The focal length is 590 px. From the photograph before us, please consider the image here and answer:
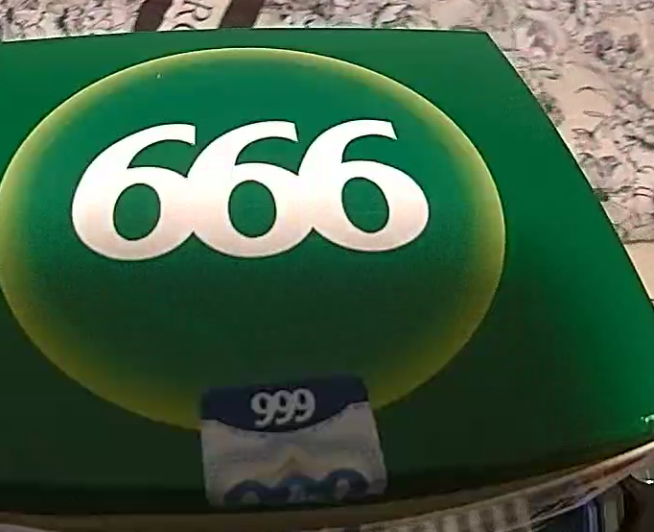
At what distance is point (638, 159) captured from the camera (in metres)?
0.629

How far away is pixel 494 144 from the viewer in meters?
0.079

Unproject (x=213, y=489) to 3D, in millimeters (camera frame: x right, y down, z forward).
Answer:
(-10, 20, 50)

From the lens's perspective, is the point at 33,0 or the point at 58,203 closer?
the point at 58,203

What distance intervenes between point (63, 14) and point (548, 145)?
2.264 ft

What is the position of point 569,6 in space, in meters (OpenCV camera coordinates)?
(0.365, -0.360, 0.752)

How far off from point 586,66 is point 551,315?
0.768 m

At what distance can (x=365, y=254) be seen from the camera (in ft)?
0.216

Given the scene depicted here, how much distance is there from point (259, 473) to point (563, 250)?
0.145 feet

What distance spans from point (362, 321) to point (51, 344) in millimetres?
32

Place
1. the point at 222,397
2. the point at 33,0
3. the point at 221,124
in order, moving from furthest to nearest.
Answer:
1. the point at 33,0
2. the point at 221,124
3. the point at 222,397

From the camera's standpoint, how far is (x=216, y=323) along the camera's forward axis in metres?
0.059

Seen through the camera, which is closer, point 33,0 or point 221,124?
point 221,124

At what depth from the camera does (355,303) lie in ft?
0.204

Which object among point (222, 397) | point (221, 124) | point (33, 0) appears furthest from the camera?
point (33, 0)

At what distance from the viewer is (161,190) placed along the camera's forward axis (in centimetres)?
6.8

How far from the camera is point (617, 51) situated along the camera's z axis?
0.752 metres

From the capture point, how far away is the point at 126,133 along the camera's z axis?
7.3cm

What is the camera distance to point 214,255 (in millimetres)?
64

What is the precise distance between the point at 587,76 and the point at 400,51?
0.715m

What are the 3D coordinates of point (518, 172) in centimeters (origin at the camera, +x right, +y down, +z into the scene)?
(2.6, -1.2, 7.6)

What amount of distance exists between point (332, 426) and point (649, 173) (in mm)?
700
